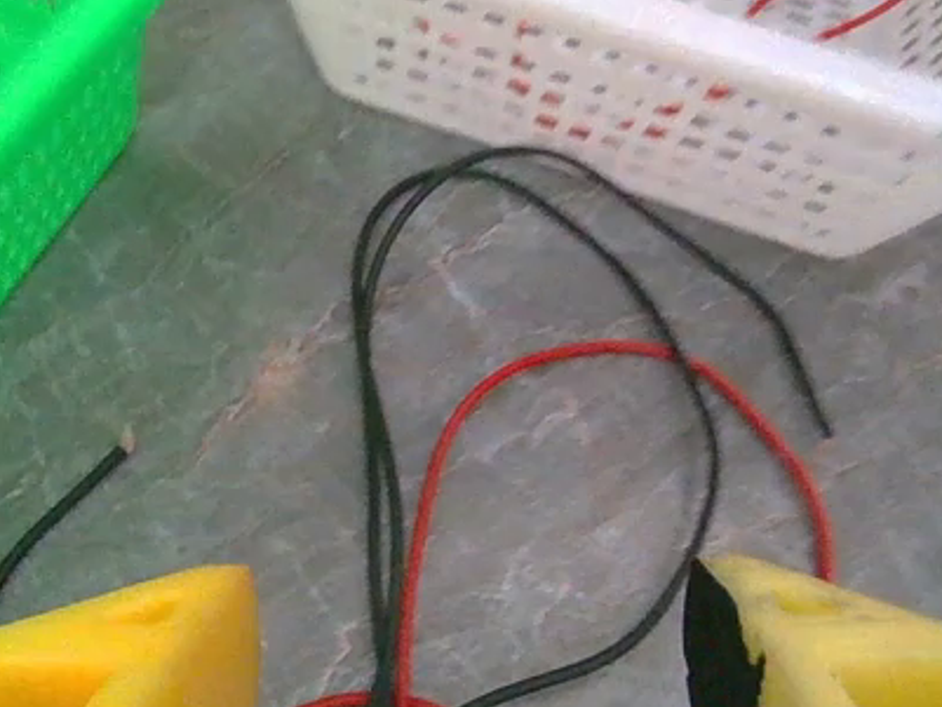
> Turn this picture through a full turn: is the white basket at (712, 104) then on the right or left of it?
Right
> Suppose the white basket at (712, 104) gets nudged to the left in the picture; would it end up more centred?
Yes
